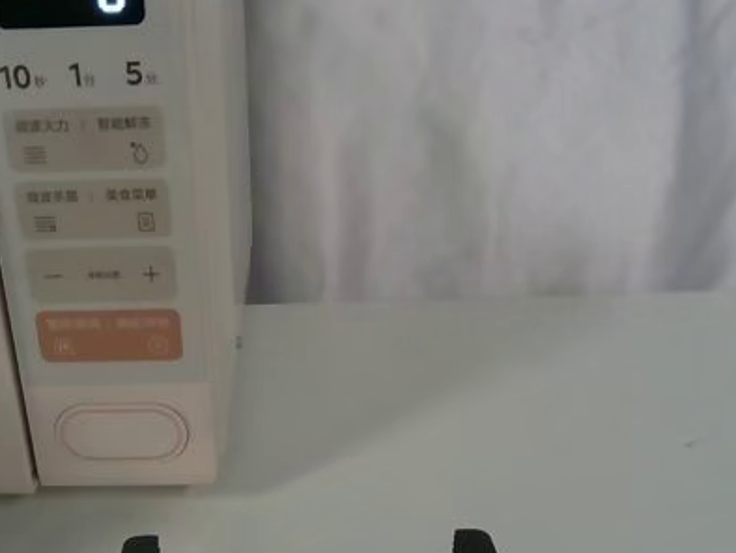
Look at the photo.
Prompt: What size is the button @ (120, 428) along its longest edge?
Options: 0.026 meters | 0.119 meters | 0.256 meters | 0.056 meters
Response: 0.056 meters

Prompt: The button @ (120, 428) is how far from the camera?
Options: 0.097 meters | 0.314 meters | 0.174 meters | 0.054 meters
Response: 0.314 meters

